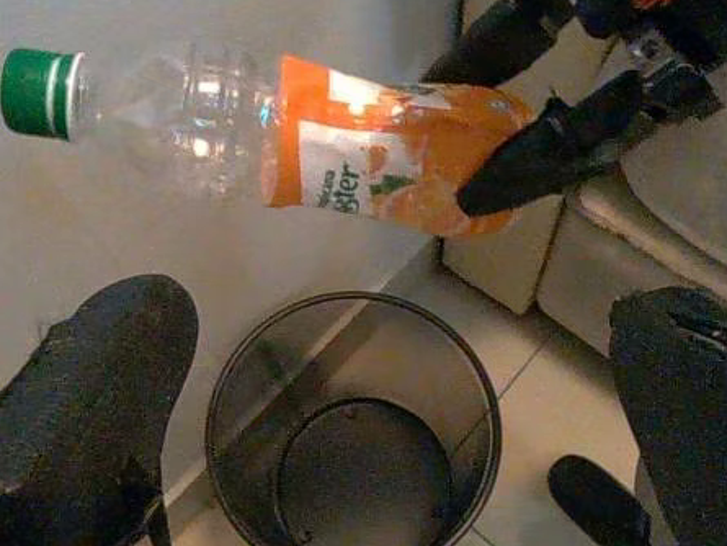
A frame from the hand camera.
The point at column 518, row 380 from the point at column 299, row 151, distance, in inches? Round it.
Around 26 inches
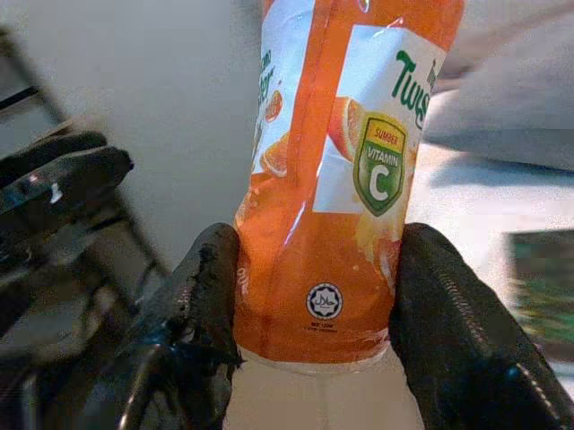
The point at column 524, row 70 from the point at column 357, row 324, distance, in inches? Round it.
Around 17 inches
